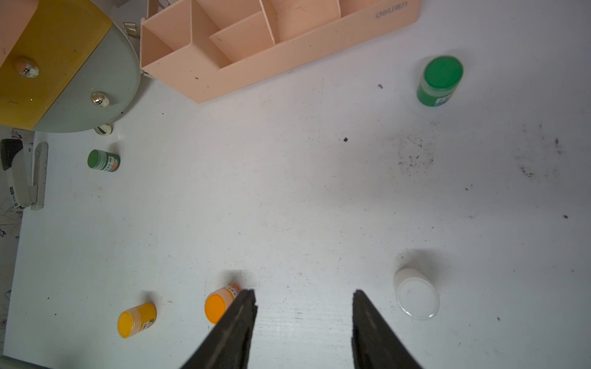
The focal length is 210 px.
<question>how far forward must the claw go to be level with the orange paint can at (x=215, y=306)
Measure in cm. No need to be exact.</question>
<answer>9</answer>
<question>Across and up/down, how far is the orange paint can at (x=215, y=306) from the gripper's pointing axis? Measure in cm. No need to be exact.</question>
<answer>left by 10, down by 14</answer>
